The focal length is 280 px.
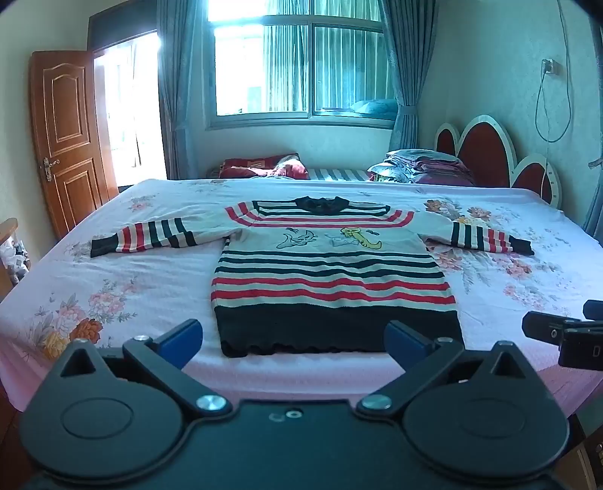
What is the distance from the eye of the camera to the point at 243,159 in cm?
218.6

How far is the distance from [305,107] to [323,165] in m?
0.537

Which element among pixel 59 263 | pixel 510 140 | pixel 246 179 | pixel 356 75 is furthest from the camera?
pixel 356 75

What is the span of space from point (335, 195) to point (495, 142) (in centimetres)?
137.5

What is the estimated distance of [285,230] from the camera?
2.174 ft

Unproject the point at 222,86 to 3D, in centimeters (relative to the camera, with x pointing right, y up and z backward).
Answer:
(-63.6, 147.0, -206.8)

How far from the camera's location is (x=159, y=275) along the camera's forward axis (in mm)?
495

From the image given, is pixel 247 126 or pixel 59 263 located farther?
pixel 247 126

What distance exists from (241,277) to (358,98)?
2.269 m

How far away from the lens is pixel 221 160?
2249mm

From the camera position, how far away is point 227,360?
34.0 cm

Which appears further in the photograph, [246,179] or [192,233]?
[246,179]

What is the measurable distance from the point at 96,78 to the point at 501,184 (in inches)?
137.44

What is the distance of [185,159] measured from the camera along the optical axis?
209.4 centimetres

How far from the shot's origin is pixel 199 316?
1.338ft

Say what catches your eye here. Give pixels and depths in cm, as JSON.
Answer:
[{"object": "bed", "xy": [113, 287], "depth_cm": 45.2}, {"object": "wooden door", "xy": [67, 139], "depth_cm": 164.0}, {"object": "small striped sweater", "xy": [324, 271], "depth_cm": 51.7}, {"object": "red headboard", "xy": [485, 146], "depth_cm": 147.5}]

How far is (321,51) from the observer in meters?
1.907

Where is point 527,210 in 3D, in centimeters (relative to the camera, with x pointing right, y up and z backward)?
(90.9, 17.5, -81.2)
